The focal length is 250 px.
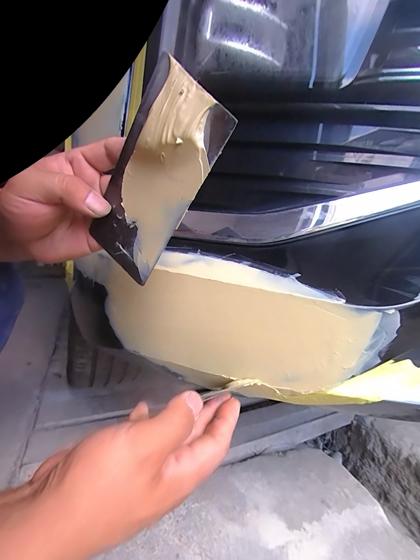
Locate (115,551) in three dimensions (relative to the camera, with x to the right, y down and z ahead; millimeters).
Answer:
(-137, 397, 365)

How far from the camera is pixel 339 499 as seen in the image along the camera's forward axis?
495mm

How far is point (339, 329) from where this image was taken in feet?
0.681

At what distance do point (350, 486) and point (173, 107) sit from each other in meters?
0.735

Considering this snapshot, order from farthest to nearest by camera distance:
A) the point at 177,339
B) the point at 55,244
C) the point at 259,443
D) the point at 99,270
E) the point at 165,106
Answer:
1. the point at 259,443
2. the point at 99,270
3. the point at 177,339
4. the point at 55,244
5. the point at 165,106

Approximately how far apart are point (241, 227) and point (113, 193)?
0.139m

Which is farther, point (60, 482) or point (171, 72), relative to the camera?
point (171, 72)

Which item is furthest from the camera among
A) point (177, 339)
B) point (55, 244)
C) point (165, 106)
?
point (177, 339)

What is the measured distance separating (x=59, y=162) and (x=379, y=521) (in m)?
0.734

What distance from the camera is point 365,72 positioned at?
25.2cm

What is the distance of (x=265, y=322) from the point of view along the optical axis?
0.745ft

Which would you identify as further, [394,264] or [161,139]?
[394,264]

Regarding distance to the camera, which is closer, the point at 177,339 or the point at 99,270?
the point at 177,339

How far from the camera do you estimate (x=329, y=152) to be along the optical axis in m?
0.267

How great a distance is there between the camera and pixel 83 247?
0.213 meters

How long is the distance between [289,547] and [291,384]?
0.377 meters

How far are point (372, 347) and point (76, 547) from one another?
0.227 m

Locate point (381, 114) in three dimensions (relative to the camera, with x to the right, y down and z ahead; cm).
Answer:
(17.4, -16.7, 25.3)

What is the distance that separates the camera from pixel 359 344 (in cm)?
20.5

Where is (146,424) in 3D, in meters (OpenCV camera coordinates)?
(-0.038, 0.087, 0.150)

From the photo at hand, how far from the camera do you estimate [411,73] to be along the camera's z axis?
23.2cm

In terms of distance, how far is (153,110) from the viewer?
158mm

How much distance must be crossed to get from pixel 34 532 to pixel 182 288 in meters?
0.183
